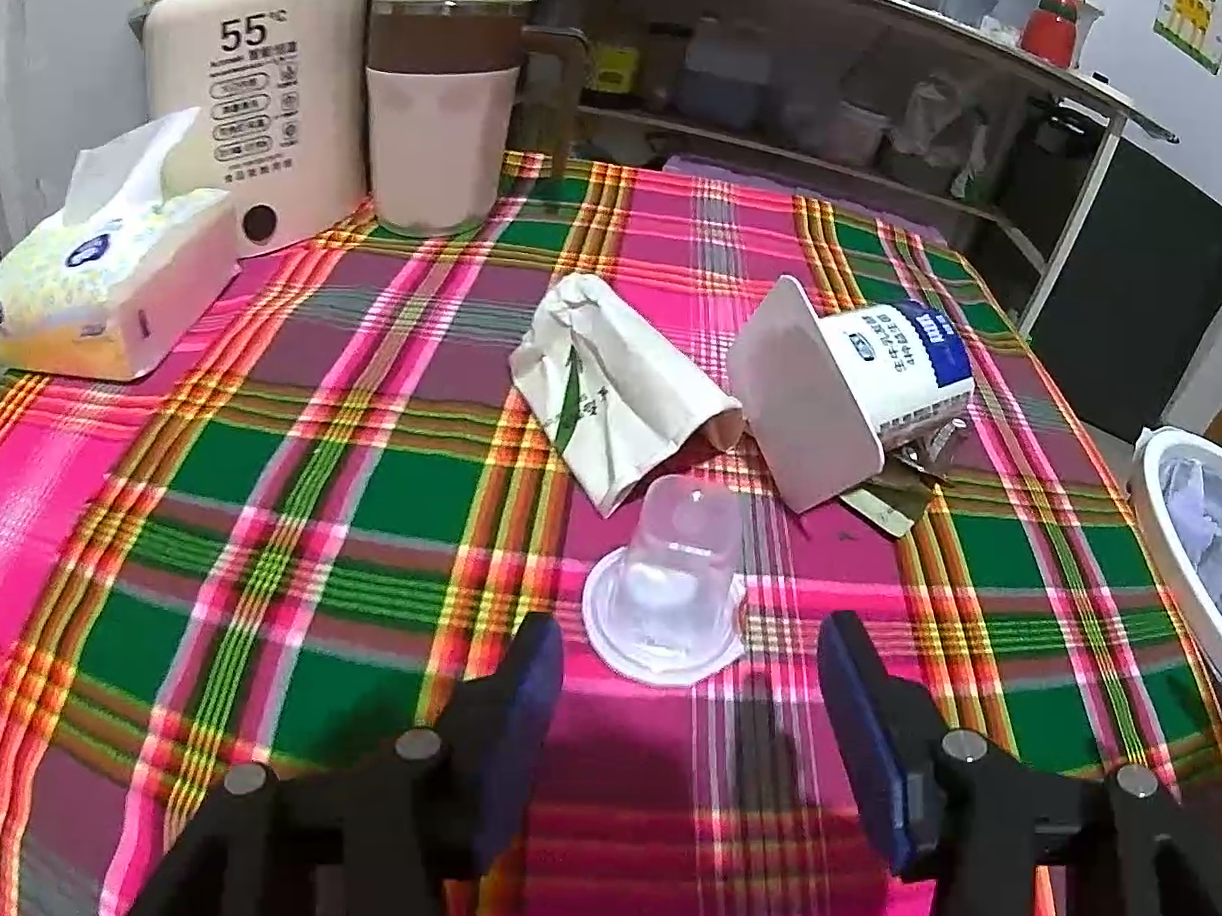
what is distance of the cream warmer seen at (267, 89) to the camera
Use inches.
It's about 8.2 inches away.
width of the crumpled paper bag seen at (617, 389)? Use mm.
That'd be about 52 millimeters.
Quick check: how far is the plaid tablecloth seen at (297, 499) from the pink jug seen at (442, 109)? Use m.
Roughly 0.204 meters in a straight line.
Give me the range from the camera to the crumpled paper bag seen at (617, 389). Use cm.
I'd say 19.5 centimeters.
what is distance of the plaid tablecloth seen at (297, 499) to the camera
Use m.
Roughly 0.166 meters from the viewpoint.
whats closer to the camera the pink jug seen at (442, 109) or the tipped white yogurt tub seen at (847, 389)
The closer one is the tipped white yogurt tub.
